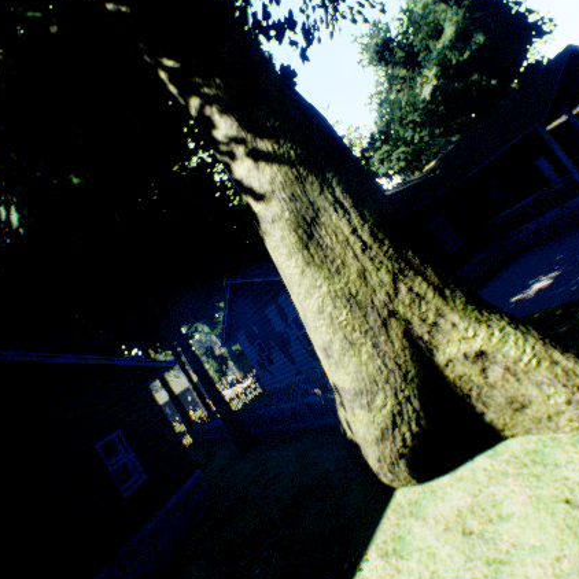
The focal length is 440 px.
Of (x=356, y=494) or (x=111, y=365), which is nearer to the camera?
(x=356, y=494)

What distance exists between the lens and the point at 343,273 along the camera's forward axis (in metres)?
7.73

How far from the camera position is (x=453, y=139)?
161 feet

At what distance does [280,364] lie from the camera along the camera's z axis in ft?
73.0

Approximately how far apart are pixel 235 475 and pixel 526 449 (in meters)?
11.9

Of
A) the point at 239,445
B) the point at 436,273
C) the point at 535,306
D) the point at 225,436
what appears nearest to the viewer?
the point at 436,273

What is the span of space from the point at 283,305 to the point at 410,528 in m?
13.0

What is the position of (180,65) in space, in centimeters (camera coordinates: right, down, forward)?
(-216, -447, 838)

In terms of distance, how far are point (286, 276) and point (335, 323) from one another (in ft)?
4.55

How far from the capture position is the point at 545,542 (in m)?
4.74

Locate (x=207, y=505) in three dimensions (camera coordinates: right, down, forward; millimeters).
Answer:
(-2571, 6751, 14479)

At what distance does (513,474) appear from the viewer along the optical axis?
609 centimetres

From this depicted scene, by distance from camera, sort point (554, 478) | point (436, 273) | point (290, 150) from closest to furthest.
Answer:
point (554, 478) → point (436, 273) → point (290, 150)

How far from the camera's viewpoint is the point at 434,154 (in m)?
53.7

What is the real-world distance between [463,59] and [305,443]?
148 ft

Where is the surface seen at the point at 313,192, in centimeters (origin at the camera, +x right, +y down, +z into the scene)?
(44, -177, 782)

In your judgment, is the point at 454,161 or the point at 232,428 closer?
the point at 232,428

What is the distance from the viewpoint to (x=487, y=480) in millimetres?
6320

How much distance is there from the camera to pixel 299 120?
7918mm

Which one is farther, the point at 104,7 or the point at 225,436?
the point at 225,436

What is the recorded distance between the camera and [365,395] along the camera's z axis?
25.1 feet

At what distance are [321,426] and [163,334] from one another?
1568 cm

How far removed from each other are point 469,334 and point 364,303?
5.67 ft
